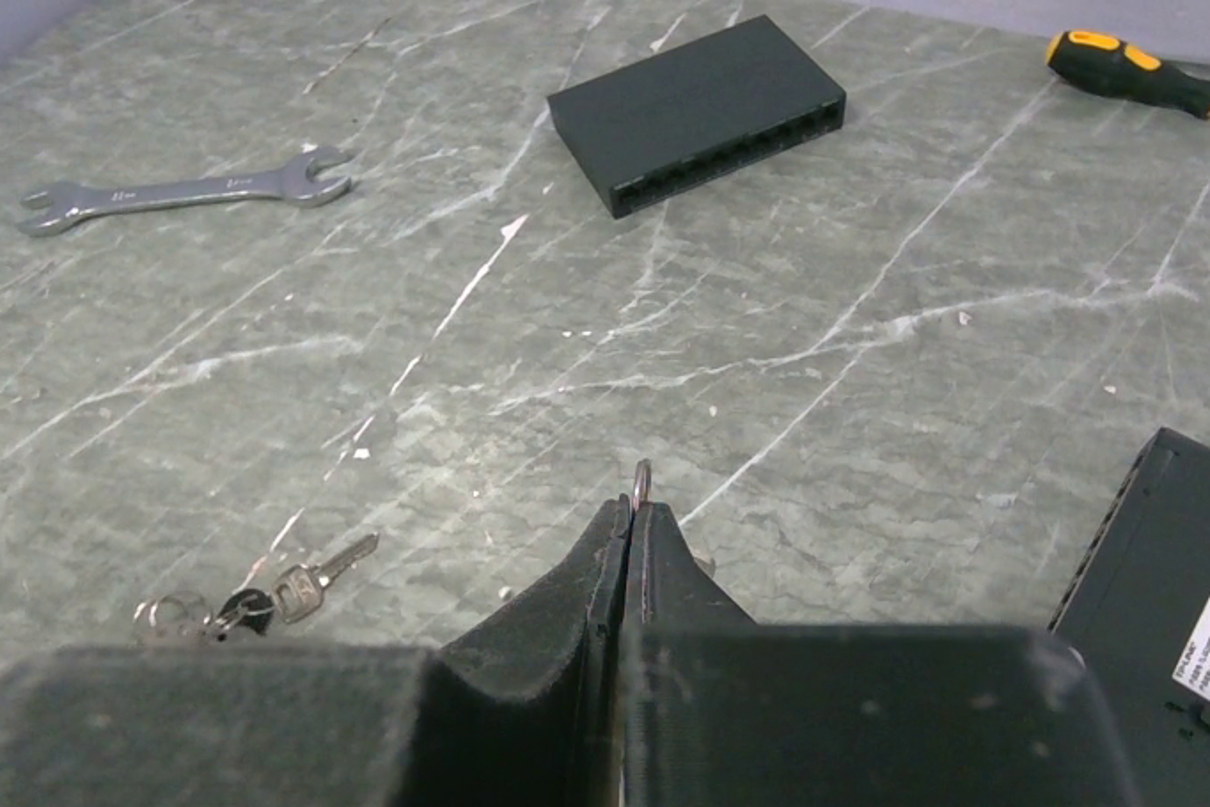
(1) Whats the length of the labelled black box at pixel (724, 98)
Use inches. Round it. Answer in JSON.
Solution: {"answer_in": 6}
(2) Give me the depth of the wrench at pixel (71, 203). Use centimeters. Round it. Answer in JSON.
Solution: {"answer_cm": 51}
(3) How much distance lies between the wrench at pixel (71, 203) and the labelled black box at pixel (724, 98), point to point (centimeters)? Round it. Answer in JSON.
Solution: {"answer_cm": 44}
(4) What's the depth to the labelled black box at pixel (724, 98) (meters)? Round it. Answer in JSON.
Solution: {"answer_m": 0.47}
